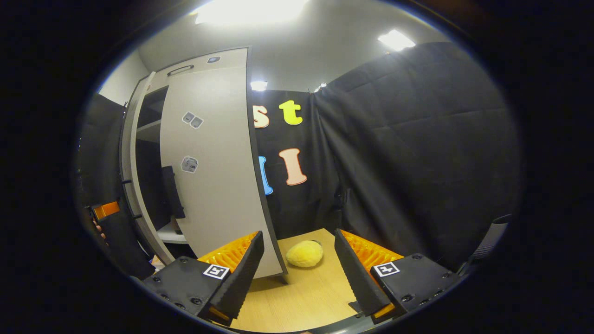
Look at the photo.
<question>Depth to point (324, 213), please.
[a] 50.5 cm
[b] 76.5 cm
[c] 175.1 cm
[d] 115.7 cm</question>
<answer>d</answer>
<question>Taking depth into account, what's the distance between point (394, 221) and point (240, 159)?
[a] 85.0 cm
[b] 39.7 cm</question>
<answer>a</answer>
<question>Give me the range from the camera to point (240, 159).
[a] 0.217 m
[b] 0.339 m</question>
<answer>b</answer>
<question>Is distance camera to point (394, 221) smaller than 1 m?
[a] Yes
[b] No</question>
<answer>a</answer>
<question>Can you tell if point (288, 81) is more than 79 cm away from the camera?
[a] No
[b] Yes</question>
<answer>b</answer>
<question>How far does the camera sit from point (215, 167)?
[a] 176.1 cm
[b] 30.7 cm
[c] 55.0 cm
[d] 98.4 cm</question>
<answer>b</answer>
